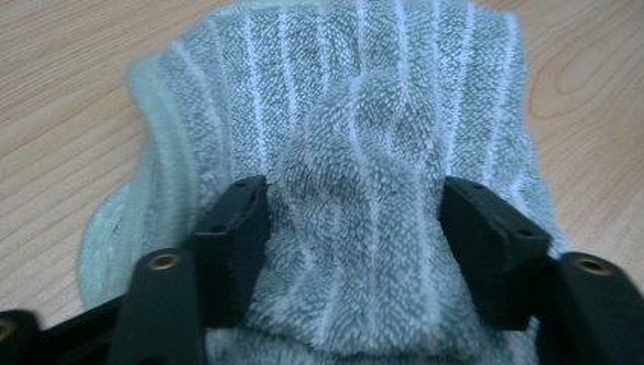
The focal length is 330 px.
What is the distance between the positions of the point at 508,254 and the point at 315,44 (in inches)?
3.32

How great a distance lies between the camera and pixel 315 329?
7.5 cm

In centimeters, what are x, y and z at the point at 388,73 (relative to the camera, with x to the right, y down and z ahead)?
(2.0, -3.4, 10.3)

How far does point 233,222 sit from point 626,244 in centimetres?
13.5

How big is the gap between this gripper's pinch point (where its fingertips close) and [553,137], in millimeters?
92

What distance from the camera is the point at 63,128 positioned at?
12.4 cm

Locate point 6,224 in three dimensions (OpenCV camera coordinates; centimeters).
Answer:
(-10.4, 1.4, 10.8)

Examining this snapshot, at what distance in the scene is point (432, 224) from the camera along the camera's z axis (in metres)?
0.09

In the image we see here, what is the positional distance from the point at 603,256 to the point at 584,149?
44mm

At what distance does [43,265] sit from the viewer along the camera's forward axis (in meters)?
0.10

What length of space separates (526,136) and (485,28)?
4.1 centimetres

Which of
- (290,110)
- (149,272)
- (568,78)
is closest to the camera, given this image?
(149,272)

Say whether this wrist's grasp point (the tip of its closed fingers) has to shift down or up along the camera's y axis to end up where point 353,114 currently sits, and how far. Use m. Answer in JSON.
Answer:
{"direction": "up", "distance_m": 0.027}

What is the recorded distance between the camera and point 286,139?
0.337 ft

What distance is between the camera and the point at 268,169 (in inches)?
3.95

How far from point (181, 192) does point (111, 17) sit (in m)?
0.12

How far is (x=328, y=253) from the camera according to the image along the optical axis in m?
0.09

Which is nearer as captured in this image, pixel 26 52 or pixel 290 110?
pixel 290 110

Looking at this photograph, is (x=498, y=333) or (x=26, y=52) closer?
(x=498, y=333)

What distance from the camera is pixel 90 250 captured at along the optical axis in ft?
0.34

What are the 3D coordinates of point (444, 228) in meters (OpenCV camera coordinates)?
(0.034, 0.013, 0.091)

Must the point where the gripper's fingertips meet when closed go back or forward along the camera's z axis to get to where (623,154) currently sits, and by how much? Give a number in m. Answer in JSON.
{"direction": "forward", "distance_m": 0.019}

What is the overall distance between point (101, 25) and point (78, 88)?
1.47 inches

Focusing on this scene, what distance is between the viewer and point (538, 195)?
0.10 metres

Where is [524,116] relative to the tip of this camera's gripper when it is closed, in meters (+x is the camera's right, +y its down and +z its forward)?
(0.076, -0.036, 0.026)

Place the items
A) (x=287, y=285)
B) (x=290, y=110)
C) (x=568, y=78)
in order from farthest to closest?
(x=568, y=78) → (x=290, y=110) → (x=287, y=285)

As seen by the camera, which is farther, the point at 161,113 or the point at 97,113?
the point at 97,113
